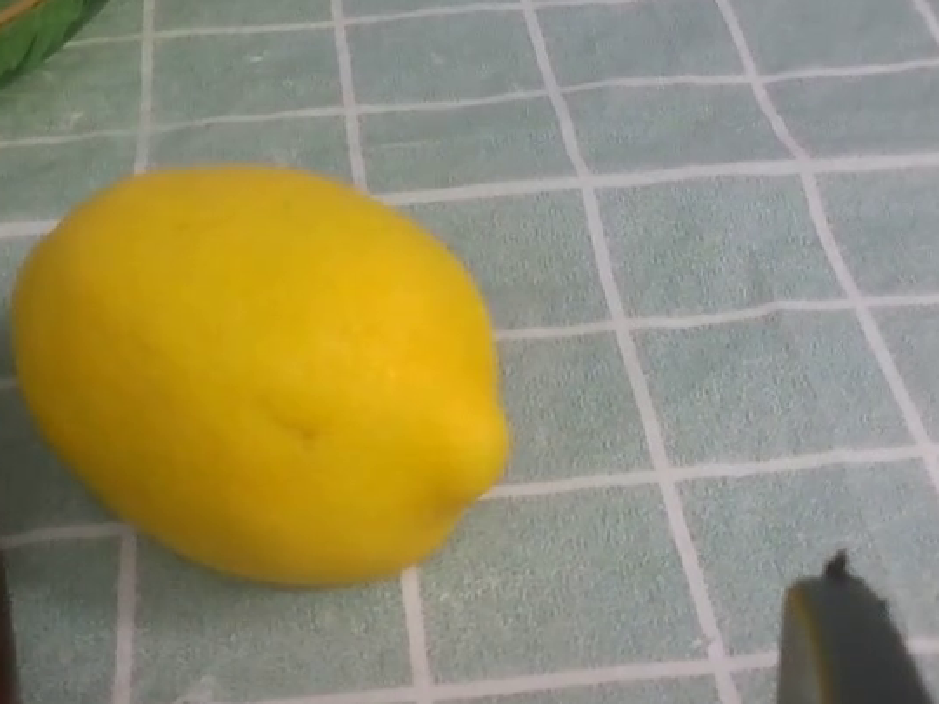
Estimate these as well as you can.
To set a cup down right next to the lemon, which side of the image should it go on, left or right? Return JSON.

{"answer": "left"}

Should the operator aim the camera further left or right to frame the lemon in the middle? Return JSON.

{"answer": "left"}

